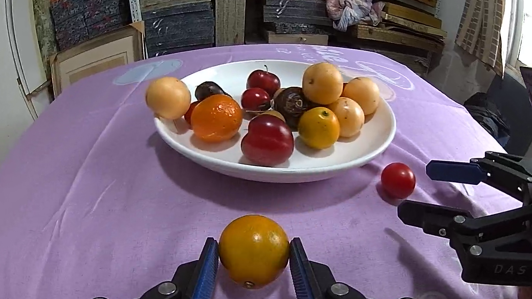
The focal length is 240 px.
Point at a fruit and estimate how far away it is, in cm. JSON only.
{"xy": [254, 245], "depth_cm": 10.8}
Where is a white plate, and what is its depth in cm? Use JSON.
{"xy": [335, 157], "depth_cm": 20.4}
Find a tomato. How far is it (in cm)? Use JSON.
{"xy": [397, 176], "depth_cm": 16.7}
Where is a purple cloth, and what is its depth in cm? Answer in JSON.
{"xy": [90, 209], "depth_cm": 17.4}
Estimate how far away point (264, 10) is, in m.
1.016
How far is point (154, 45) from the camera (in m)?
1.081
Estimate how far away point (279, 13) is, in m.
1.025
